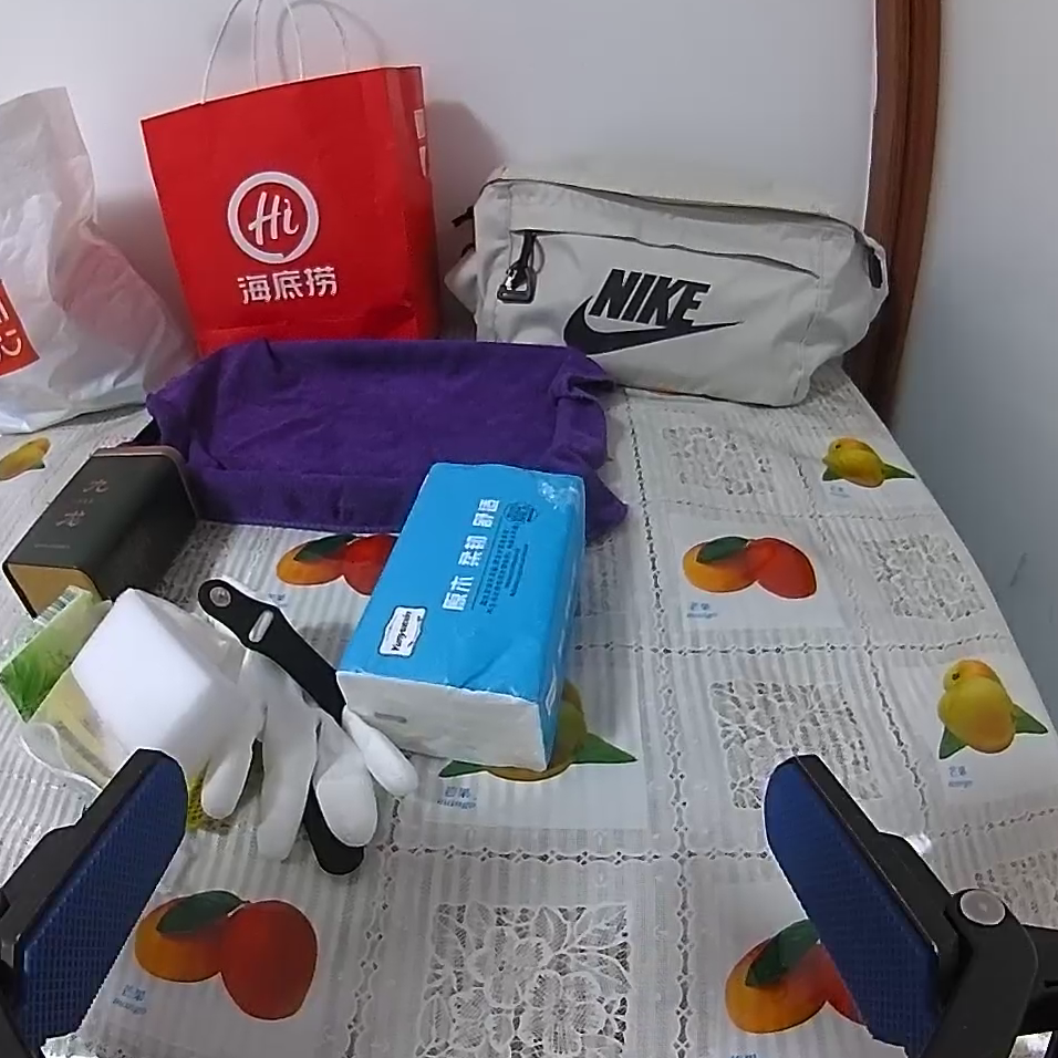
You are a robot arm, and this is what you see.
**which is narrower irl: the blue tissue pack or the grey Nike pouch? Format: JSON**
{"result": "blue tissue pack"}

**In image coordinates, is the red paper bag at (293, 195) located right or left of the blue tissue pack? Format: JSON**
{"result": "left"}

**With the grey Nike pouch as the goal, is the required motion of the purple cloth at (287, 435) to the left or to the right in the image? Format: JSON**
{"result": "right"}

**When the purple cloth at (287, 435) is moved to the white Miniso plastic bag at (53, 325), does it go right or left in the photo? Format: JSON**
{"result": "left"}

